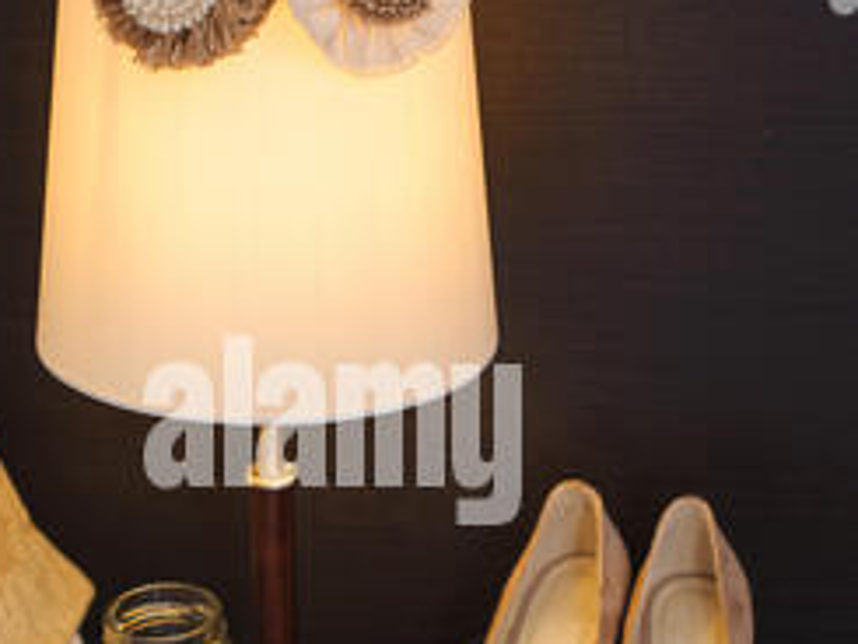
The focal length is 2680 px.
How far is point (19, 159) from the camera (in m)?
1.346
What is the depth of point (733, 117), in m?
1.287
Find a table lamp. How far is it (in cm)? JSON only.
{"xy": [271, 211], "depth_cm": 111.0}
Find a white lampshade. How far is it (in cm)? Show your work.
Position in the image: (257, 215)
Opposite edges: (54, 173), (488, 257)
Span in pixels = sqrt((488 - 54)^2 + (257 - 173)^2) = 442 px
Actual span ≈ 18.5 cm
Depth = focal length * actual span / span in pixels = 2680 * 18.5 / 442 = 112.2 cm
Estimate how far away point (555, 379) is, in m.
1.355
